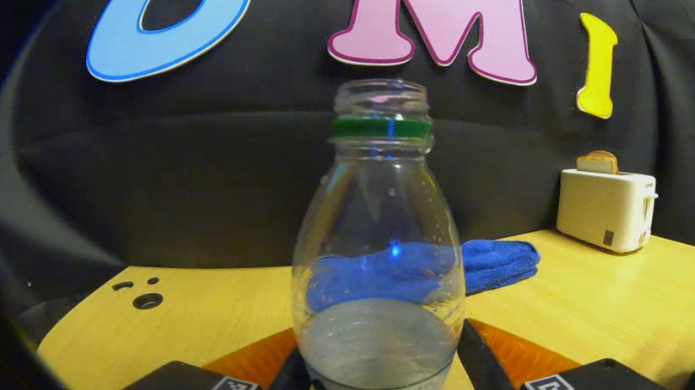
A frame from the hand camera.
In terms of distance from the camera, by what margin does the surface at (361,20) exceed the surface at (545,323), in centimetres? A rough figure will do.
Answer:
Just about 8 cm.
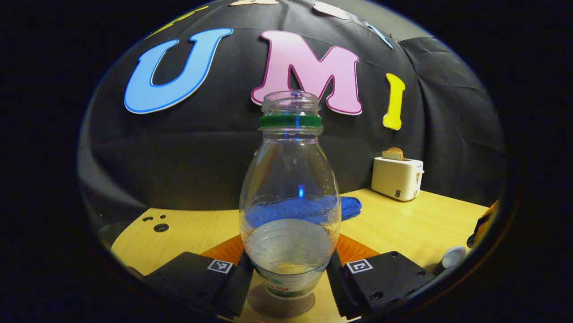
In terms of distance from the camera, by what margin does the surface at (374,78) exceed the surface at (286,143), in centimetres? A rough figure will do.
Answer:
Just about 31 cm.
